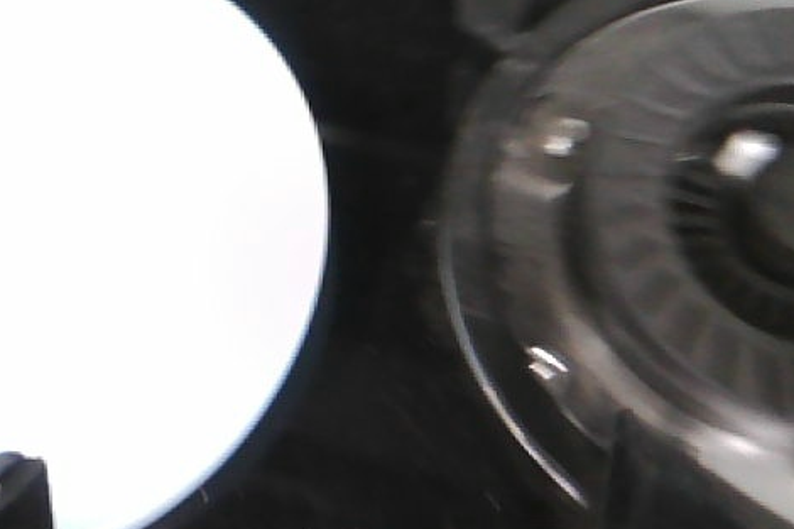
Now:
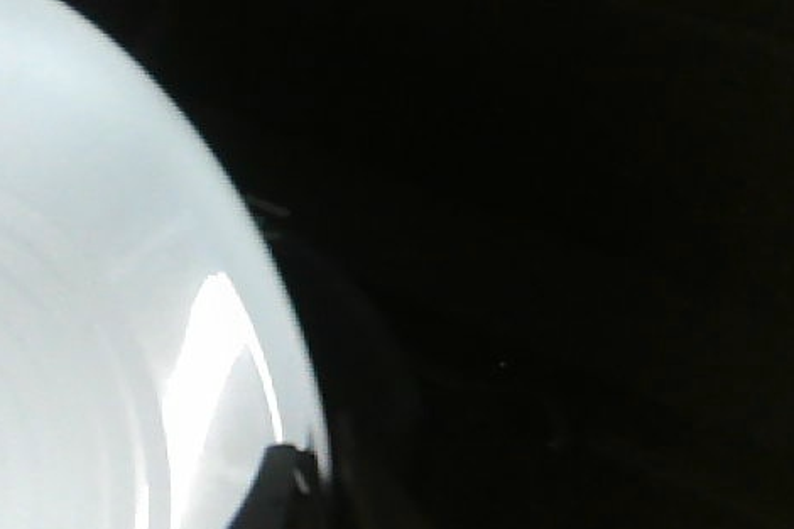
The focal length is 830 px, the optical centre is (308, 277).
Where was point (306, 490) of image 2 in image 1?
on the gripper
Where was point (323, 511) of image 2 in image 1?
on the gripper
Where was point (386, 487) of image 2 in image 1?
on the gripper
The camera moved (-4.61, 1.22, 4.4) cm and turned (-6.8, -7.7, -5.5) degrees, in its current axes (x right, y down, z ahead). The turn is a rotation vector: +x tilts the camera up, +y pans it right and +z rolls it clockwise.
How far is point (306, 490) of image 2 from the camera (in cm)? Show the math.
Same point in image 1: it moves with the camera, so can't triangulate
Depth ~ 9.7 cm
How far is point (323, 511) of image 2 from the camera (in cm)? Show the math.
Same point in image 1: it moves with the camera, so can't triangulate
Depth ~ 10.0 cm
